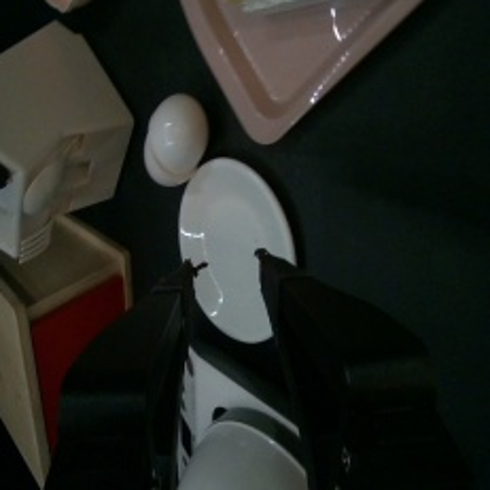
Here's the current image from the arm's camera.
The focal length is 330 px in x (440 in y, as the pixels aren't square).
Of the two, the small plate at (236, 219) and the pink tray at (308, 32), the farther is the small plate.
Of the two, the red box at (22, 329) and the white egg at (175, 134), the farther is the red box.
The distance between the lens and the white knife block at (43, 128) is 9 in.
